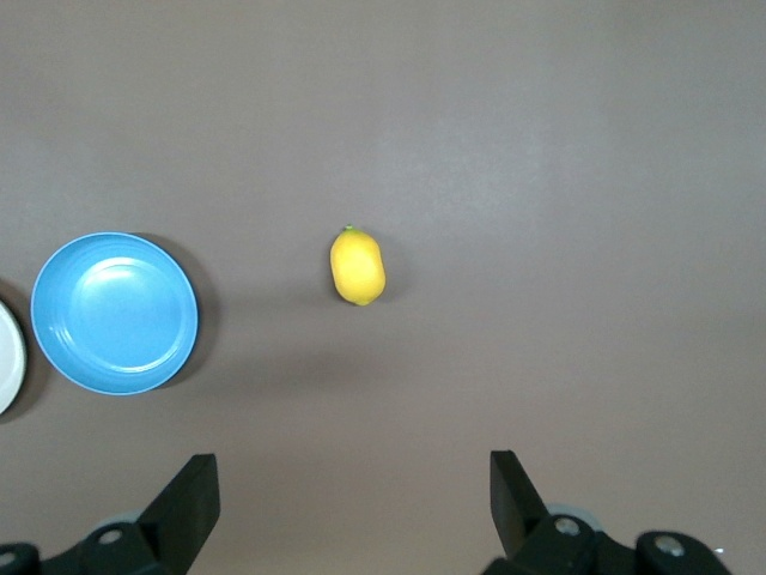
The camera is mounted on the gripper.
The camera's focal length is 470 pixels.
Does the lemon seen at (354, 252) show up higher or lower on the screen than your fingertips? In the picture, the lemon seen at (354, 252) appears higher than the fingertips.
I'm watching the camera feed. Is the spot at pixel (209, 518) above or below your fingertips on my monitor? In the photo, the spot at pixel (209, 518) is below the fingertips.
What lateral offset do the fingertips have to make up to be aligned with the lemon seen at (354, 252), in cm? Roughly 2.0 centimeters to the left for the lemon seen at (354, 252).
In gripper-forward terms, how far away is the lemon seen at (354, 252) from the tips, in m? It's 0.352 meters.
